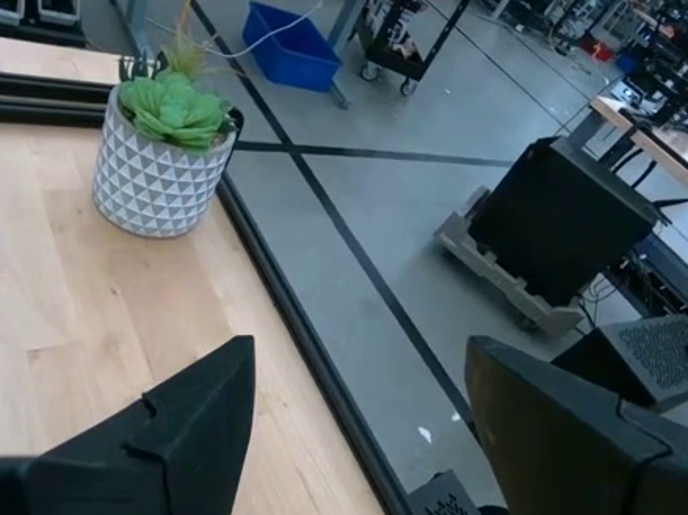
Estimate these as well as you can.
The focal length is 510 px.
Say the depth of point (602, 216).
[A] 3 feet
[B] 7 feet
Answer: B
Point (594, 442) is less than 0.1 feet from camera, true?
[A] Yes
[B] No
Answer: B
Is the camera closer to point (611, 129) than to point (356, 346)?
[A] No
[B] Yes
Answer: A
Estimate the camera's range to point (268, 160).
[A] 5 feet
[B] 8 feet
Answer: B
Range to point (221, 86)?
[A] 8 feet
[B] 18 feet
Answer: A
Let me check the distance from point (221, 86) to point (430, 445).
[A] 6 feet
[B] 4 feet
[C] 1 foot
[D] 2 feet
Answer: A
